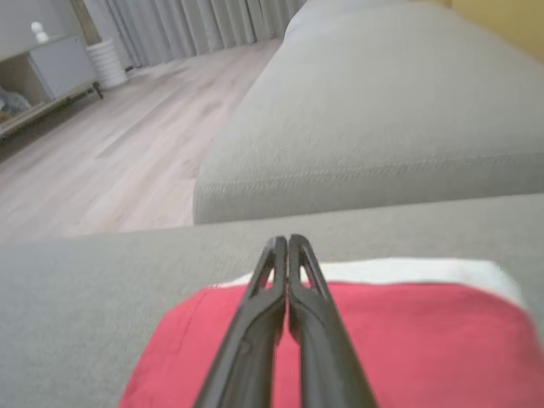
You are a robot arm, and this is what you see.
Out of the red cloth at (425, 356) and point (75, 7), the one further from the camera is point (75, 7).
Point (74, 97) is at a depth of 2.91 m.
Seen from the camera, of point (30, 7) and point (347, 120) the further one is point (30, 7).
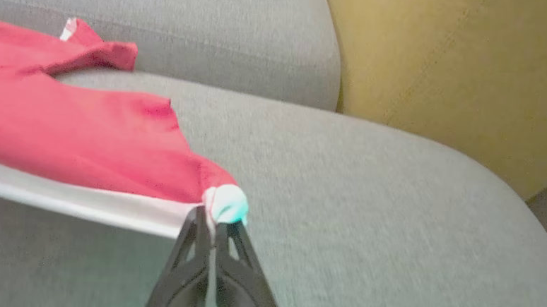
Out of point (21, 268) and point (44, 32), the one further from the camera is point (44, 32).
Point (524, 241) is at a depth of 0.29 m.
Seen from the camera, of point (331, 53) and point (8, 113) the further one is point (331, 53).
